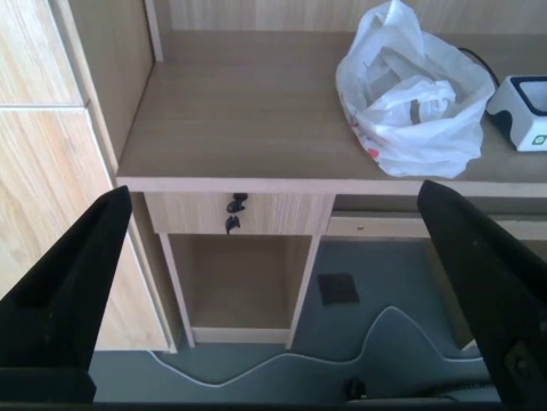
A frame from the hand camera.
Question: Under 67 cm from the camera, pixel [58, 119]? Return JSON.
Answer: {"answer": true}

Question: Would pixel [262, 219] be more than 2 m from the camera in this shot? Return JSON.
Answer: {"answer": false}

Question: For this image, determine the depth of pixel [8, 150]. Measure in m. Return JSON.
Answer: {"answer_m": 0.458}

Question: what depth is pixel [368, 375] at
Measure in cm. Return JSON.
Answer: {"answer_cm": 103.5}

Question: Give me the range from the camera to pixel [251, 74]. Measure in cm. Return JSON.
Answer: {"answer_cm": 70.2}

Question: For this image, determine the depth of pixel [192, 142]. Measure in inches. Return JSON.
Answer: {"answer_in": 22.4}

